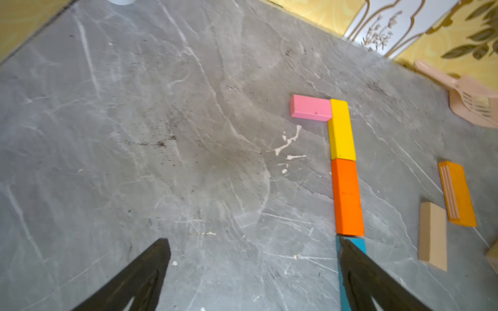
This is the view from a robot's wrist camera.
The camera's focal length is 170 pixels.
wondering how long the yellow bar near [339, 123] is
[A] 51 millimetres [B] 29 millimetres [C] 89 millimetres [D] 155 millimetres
[C] 89 millimetres
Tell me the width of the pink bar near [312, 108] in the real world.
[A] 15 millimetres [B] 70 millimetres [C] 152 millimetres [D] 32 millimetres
[D] 32 millimetres
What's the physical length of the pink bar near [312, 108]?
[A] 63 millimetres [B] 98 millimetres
[A] 63 millimetres
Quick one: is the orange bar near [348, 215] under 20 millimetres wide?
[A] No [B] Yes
[A] No
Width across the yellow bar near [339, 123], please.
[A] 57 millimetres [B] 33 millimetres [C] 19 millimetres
[B] 33 millimetres
